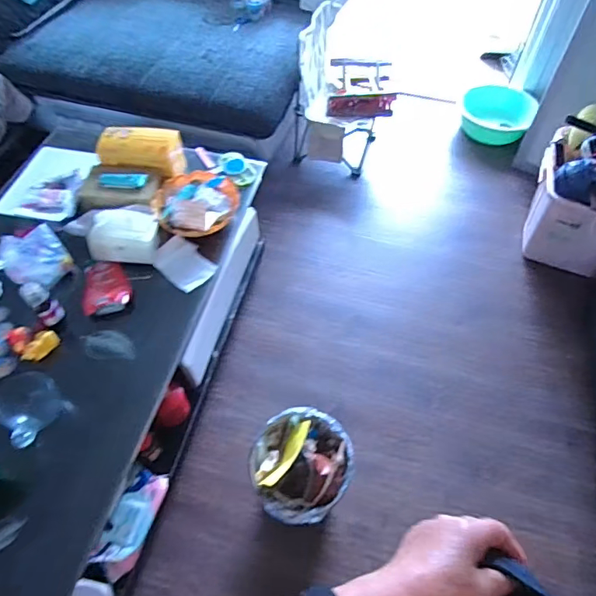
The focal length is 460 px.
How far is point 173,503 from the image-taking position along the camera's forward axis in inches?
49.79

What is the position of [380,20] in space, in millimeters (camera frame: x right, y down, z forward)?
(400, -1348, 2254)

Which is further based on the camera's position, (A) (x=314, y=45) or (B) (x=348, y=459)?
(A) (x=314, y=45)

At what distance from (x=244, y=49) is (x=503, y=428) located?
1611mm

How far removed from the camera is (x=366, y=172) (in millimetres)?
2296

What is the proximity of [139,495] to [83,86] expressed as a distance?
1479 mm

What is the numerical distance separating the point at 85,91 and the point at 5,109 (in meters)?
0.316

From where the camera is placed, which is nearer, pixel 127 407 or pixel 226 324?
pixel 127 407

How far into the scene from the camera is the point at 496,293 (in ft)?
5.277

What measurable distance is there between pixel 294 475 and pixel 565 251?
1.145 meters

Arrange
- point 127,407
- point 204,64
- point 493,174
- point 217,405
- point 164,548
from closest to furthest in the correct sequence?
point 127,407 → point 164,548 → point 217,405 → point 204,64 → point 493,174

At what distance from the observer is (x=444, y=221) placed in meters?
2.049

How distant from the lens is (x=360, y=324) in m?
1.568

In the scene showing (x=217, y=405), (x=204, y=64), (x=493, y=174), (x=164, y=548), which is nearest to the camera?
(x=164, y=548)

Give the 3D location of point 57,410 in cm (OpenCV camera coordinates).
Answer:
(-49.4, 23.1, 95.2)

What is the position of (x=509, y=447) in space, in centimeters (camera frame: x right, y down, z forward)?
(60.0, 42.6, 131.9)

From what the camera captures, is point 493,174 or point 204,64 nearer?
point 204,64

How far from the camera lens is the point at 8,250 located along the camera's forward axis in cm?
110.2

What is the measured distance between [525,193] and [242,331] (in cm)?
135.5

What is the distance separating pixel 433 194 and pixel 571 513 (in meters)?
1.511

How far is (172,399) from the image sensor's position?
1.229m

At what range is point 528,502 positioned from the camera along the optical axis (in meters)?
1.261

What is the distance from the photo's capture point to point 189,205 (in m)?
1.189
